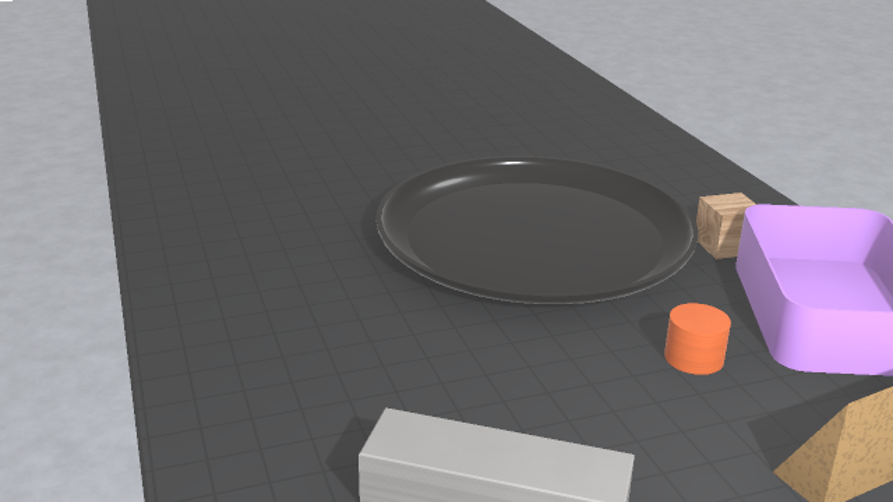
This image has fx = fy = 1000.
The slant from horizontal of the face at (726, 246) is 90°.
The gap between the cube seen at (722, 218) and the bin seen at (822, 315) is 0.4 cm.
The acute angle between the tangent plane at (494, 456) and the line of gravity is 90°.
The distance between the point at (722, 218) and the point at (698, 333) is 14.8 cm.
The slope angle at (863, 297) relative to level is 0°.
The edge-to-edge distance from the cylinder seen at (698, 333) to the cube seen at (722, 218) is 11.4 cm.
